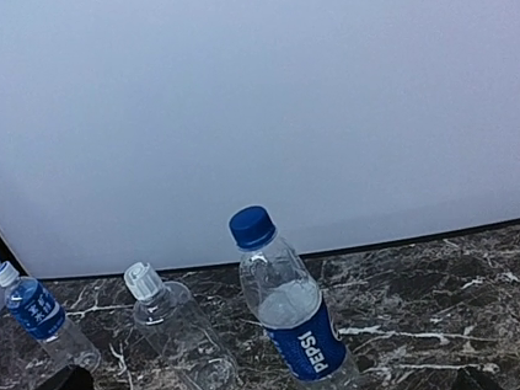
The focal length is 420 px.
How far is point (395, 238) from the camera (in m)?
0.605
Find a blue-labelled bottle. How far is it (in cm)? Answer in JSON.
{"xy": [283, 295], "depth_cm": 31.1}
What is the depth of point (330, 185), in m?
0.585
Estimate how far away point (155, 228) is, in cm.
72.4
